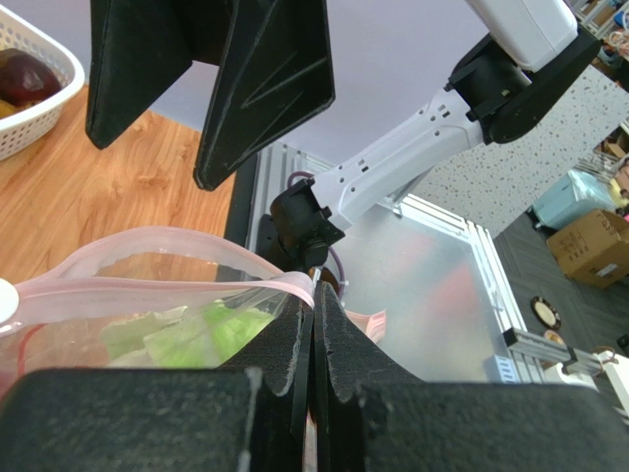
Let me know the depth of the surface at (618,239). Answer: About 287 centimeters
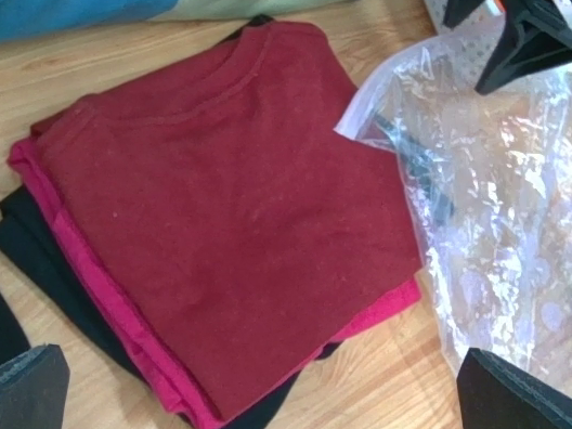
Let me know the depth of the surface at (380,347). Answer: About 53 centimeters
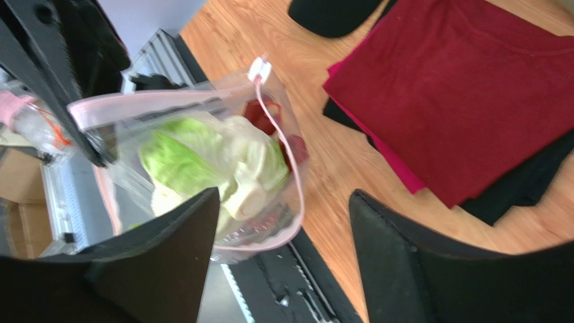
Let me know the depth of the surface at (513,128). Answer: About 32 centimeters
